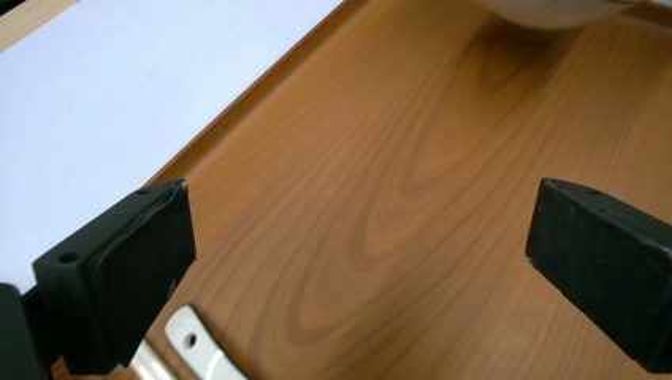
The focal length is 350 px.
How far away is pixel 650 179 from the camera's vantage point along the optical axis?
7.05 inches

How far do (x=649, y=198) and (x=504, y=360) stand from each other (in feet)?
0.376

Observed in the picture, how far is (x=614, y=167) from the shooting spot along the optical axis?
18.4 cm

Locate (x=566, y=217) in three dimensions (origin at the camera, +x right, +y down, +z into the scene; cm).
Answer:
(5.4, 0.6, 8.0)

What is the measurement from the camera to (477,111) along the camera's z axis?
208 millimetres

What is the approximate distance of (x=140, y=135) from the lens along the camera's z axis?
0.232 m

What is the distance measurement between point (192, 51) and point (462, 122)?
0.208 m

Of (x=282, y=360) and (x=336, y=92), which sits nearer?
(x=282, y=360)

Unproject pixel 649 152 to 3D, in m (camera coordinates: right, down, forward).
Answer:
(0.171, -0.020, 0.187)

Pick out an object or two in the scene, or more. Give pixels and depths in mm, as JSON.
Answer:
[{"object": "tray", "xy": [379, 197], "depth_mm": 188}, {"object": "white spoon handle", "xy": [198, 349], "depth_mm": 152}]

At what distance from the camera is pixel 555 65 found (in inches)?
8.67

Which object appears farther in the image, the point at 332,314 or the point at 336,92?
the point at 336,92

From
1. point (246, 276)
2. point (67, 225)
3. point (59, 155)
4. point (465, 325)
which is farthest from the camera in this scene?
point (59, 155)

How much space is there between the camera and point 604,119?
0.652 feet

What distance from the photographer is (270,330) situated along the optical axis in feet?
0.530

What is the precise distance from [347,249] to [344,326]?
0.122 feet

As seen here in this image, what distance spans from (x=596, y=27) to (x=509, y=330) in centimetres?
21.6

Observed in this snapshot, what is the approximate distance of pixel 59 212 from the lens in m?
0.210
